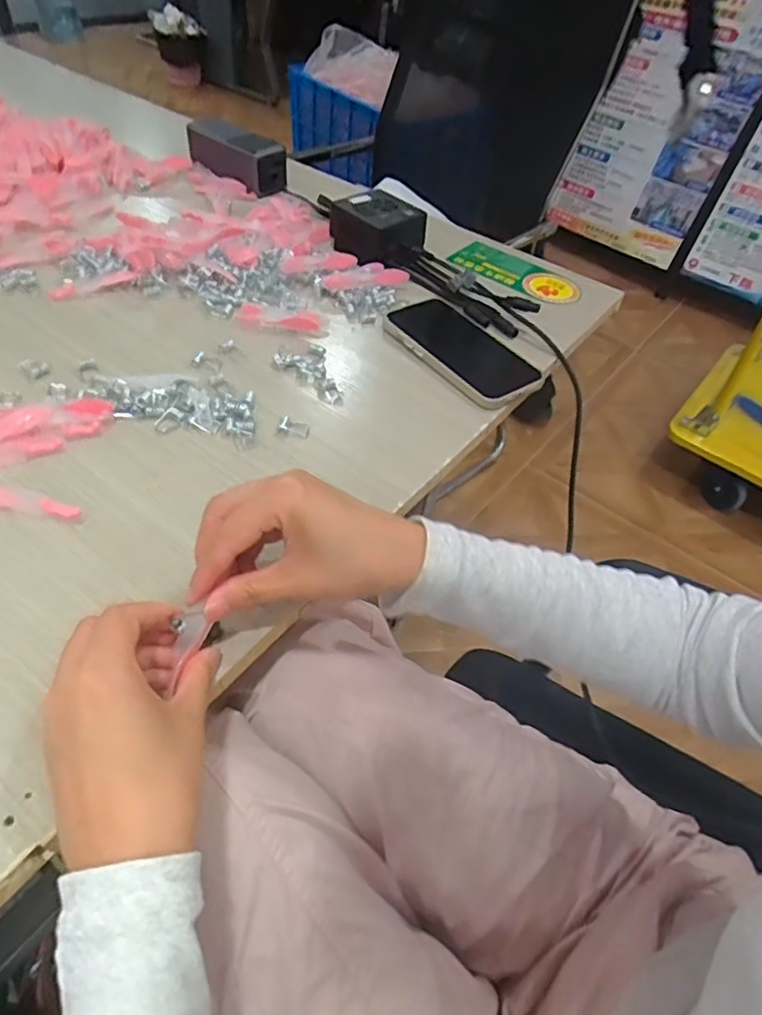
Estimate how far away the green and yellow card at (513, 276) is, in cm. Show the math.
Edge pixels: (460, 249), (578, 299)
Real span parallel to the image plane ≈ 13.8 cm
Apparent span = √((578 − 460)² + (299 − 249)²) = 128 px
Focal length ≈ 580 px
Depth = focal length × real span ÷ apparent span = 580 × 13.8 ÷ 128 = 62.5 cm
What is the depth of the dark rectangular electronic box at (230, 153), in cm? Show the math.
Edge pixels: (186, 128), (287, 180)
Real span parallel to the image plane ≈ 13.8 cm
Apparent span = √((287 − 186)² + (180 − 128)²) = 114 px
Depth = focal length × real span ÷ apparent span = 580 × 13.8 ÷ 114 = 70.2 cm
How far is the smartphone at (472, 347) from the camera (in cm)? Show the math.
Edge pixels: (401, 307), (521, 397)
Real span parallel to the image plane ≈ 13.1 cm
Apparent span = √((521 − 401)² + (397 − 307)²) = 150 px
Depth = focal length × real span ÷ apparent span = 580 × 13.1 ÷ 150 = 50.7 cm
